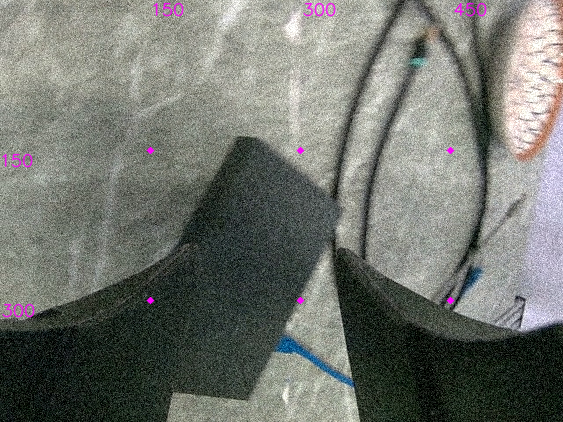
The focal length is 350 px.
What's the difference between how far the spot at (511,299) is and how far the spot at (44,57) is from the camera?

528 mm.

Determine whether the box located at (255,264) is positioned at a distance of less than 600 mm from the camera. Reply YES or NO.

YES.

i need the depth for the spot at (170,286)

112 mm.

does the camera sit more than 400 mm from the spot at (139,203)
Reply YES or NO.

NO.

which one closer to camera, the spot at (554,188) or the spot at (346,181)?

The spot at (346,181).

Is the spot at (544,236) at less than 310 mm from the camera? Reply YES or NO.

NO.

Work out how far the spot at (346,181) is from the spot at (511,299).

594 mm.

